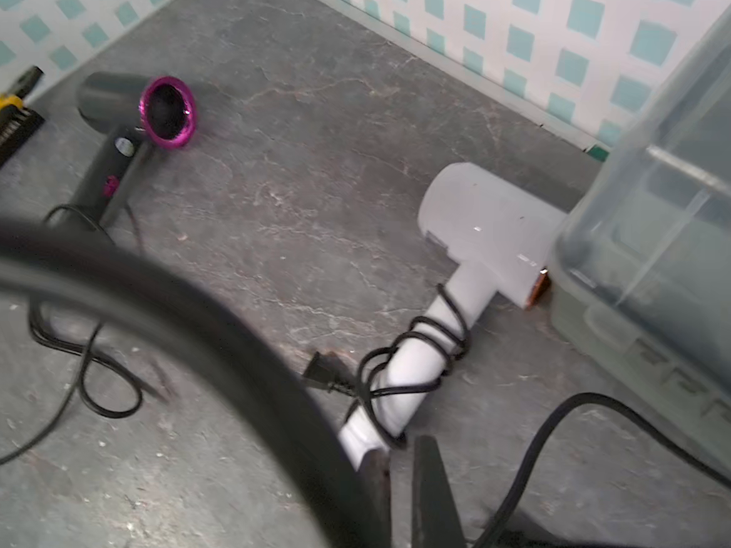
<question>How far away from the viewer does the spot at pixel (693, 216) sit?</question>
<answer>155 mm.</answer>
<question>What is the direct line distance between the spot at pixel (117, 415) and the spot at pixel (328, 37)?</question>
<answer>461 mm.</answer>
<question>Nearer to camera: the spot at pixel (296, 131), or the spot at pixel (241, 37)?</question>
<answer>The spot at pixel (296, 131).</answer>
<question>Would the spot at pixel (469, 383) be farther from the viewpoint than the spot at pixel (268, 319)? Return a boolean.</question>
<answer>False</answer>
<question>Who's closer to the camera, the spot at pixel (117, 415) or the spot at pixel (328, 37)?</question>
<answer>The spot at pixel (117, 415).</answer>
